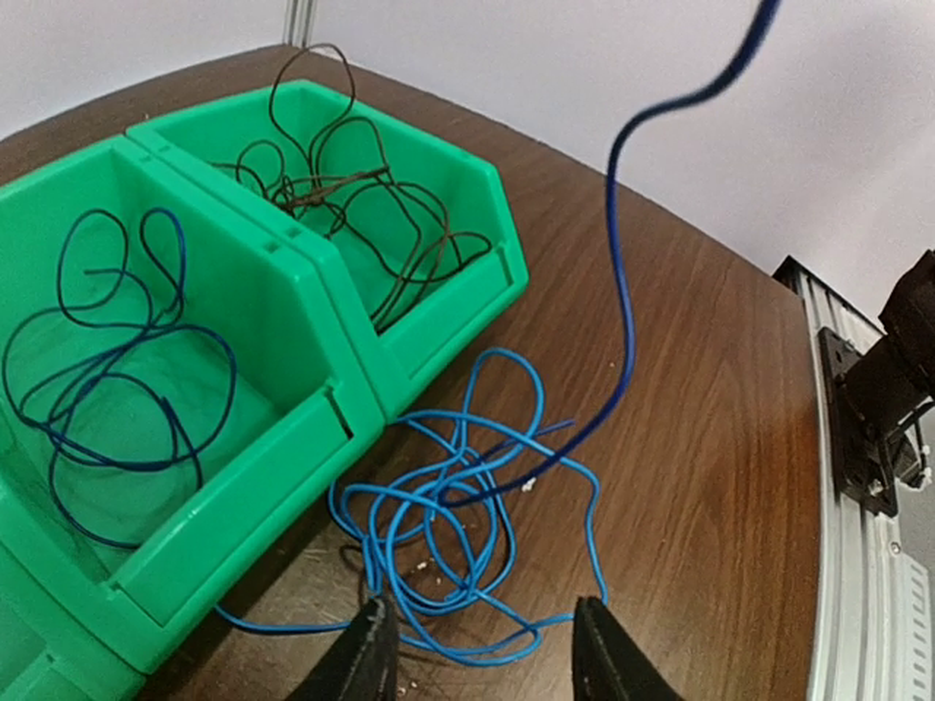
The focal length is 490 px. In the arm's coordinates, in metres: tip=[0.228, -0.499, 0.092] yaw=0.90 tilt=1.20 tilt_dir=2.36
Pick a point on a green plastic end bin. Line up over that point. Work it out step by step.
Green plastic end bin: at (196, 138)
Spot straight below the gripper: (418, 666)
Gap right in the image ≈ -0.148 m
Gap up in the image ≈ 0.191 m
Image right, in the arm's axes = (cos(yaw), sin(yaw)) = (cos(0.90), sin(0.90)) = (0.622, 0.783)
Image up, in the arm's axes = (-sin(yaw), cos(yaw)) = (-0.783, 0.622)
Move = gap right * image right + gap up * image up = -0.148 * (0.622, 0.783) + 0.191 * (-0.783, 0.622) = (-0.242, 0.003) m
Target = tip + move = (0.228, -0.499) + (-0.242, 0.003) = (-0.014, -0.496) m
Length of the move = sqrt((-0.242)^2 + 0.003^2) = 0.242 m
Lined up before the move (within 0.02 m)? 0.242 >= 0.02, so no
